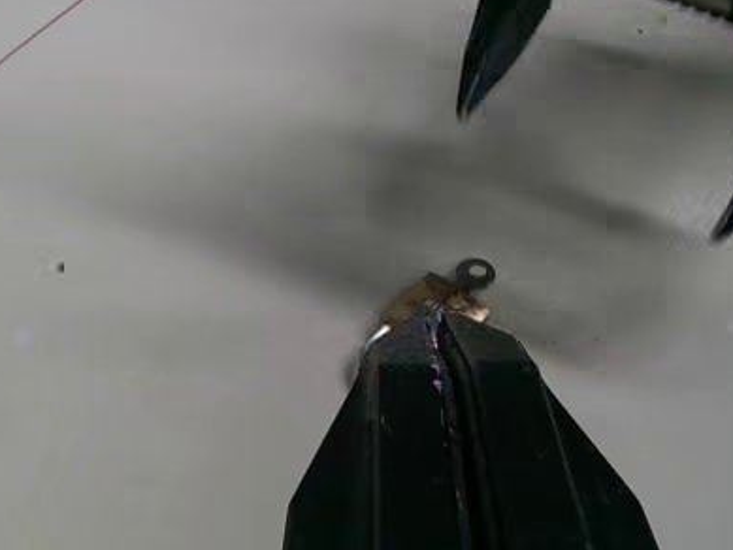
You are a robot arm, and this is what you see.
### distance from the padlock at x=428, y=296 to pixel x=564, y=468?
15.8 cm

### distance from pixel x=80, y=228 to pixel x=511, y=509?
20.8 cm

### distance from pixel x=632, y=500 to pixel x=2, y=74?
30.0 cm

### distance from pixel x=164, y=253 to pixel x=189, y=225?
1.4 cm

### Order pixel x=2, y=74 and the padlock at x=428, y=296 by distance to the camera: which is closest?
the padlock at x=428, y=296

